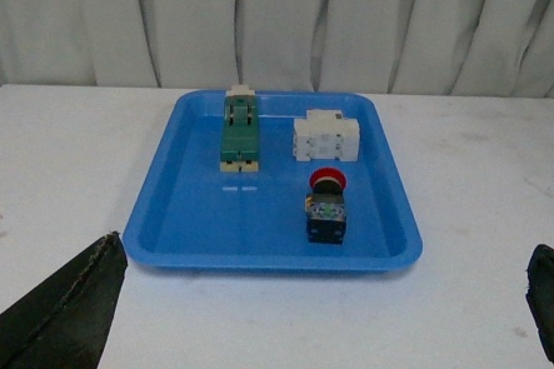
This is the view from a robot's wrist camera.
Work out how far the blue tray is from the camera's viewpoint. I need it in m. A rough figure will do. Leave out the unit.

0.51

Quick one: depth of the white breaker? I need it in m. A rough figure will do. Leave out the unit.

0.58

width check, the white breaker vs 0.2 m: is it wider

no

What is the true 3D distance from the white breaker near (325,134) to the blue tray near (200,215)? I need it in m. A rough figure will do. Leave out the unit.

0.17

